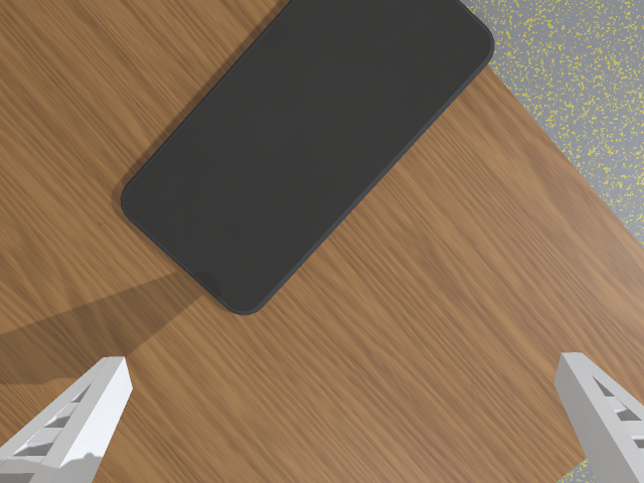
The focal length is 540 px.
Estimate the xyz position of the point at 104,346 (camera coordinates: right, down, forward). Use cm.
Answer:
(-9.6, 4.6, 24.3)

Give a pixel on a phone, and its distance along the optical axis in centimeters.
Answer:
(300, 137), 22.3 centimeters

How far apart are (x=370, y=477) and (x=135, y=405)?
4.31 inches

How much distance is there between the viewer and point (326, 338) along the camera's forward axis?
0.236 meters

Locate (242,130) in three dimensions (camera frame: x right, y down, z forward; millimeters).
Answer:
(-33, -46, 224)

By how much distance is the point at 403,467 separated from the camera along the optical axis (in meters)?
0.237

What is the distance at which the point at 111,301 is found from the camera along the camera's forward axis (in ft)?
0.791

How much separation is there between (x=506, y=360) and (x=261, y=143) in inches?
5.56

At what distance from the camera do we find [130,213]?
0.230 meters

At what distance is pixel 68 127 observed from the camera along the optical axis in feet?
0.779

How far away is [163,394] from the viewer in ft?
0.795

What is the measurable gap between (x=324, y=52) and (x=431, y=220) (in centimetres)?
8.3

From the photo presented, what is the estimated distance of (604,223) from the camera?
8.85 inches

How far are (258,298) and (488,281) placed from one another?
0.099m

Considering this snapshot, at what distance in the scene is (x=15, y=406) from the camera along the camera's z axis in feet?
0.811
